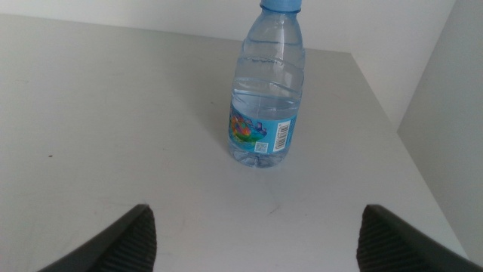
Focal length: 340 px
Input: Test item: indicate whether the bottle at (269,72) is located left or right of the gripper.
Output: right
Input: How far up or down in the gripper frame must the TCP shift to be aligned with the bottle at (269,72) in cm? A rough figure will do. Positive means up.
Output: 2
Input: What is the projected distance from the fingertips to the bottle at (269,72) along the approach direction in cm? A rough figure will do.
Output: 18
